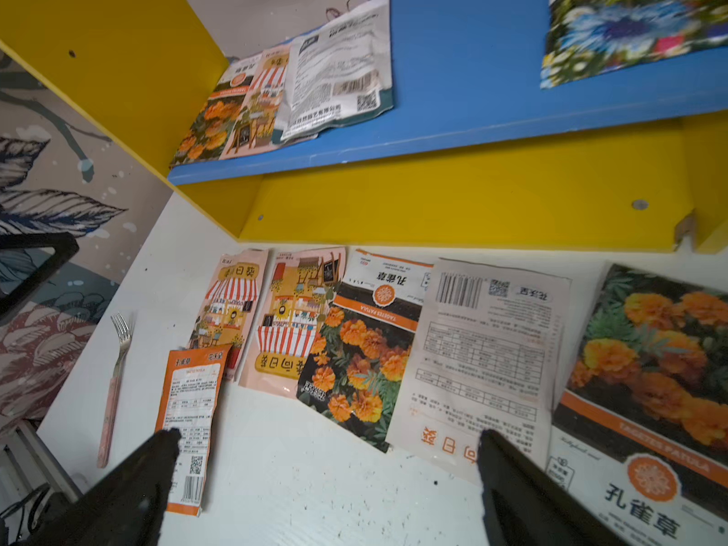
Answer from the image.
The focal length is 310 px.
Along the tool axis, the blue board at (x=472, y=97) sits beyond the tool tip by 17cm.
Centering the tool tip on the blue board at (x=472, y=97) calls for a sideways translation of 10cm to the right.
